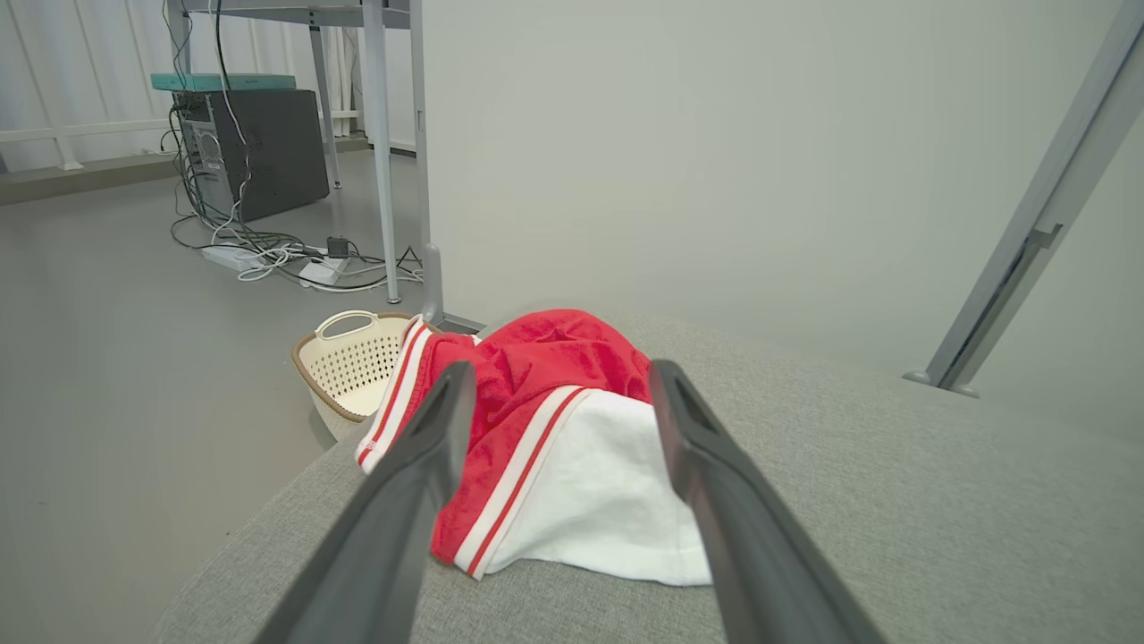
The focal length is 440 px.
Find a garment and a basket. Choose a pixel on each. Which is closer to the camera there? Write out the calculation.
Garment: at (566, 499), depth ≈ 21.2 cm
Basket: at (343, 360), depth ≈ 81.9 cm
Compare the depths: 21.2 < 81.9
Closer to the camera: garment
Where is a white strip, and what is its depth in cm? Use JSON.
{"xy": [514, 470], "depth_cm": 21.5}
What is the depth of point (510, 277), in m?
0.912
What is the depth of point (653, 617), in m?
0.200
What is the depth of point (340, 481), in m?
0.252
